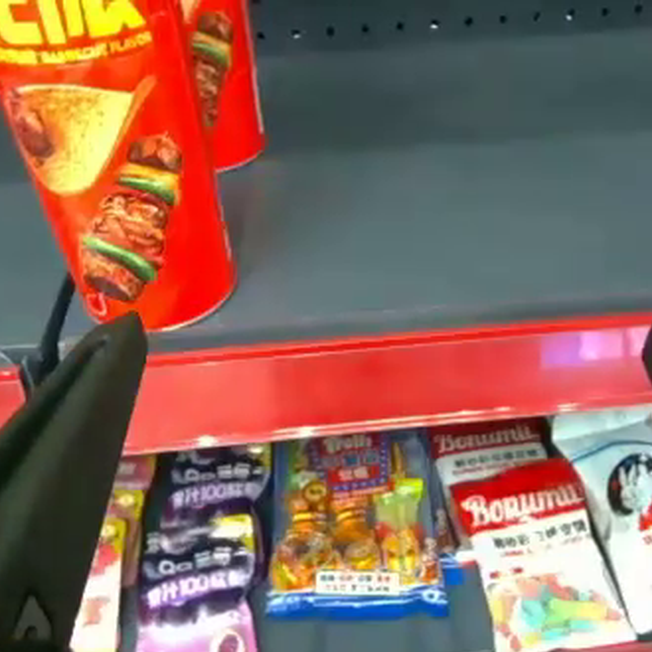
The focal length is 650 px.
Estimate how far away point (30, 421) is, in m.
0.094
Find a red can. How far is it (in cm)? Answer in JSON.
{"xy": [85, 58], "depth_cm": 18.8}
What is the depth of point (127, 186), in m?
0.216
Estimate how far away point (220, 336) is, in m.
0.255
